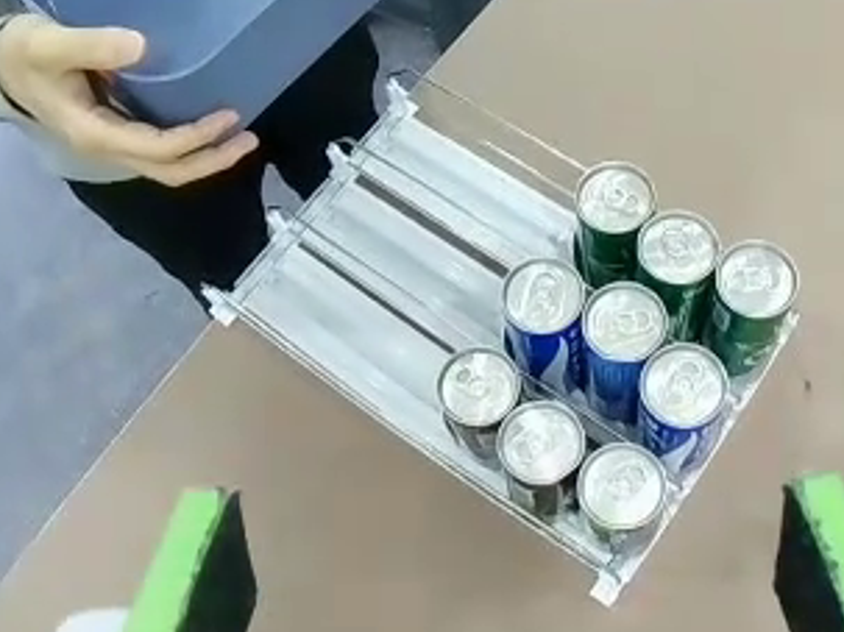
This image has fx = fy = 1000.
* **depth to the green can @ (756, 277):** 59.9 centimeters.
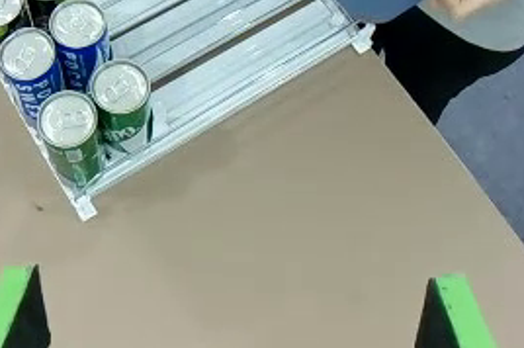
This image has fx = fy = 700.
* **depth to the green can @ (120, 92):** 60.3 centimeters.
